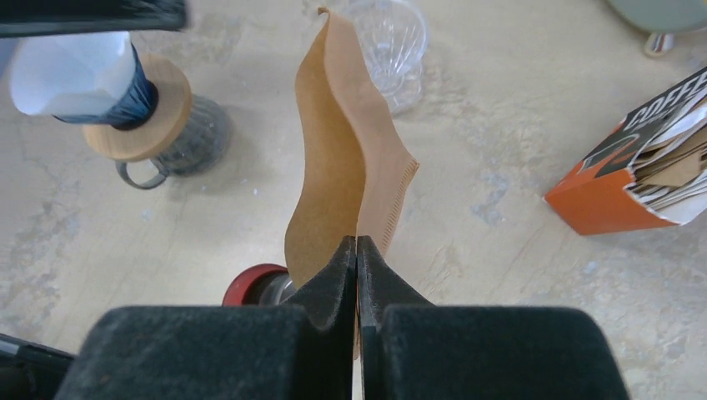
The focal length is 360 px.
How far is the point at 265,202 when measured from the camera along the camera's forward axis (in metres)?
0.437

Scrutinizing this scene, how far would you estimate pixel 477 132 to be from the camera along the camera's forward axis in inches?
16.26

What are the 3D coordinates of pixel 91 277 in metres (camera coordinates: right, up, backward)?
(-0.341, -0.090, -0.453)

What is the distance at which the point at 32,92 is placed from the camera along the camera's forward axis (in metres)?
0.296

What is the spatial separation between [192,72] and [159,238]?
0.777 ft

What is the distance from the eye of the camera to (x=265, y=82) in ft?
1.577

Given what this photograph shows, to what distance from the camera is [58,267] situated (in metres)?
0.465

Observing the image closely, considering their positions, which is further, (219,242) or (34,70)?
(219,242)

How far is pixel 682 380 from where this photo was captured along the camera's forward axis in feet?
1.061

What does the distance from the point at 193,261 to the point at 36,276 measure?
0.227 meters

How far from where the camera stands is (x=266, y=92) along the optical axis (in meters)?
0.476

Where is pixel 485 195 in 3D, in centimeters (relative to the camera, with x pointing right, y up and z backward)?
(13.7, 1.2, -39.4)

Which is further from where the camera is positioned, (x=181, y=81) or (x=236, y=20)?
(x=236, y=20)

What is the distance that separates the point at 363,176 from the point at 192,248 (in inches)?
14.57

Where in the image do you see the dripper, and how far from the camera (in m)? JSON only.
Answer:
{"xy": [127, 97], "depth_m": 0.320}

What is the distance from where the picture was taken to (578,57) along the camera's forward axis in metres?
0.415

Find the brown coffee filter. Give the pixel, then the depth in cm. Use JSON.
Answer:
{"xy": [347, 158], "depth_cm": 13.7}

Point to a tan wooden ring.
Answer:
(142, 129)

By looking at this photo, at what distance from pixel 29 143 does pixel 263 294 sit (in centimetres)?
47.8

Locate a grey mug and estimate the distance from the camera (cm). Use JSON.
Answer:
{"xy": [197, 137], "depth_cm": 42.4}

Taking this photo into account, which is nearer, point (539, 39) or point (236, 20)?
point (539, 39)
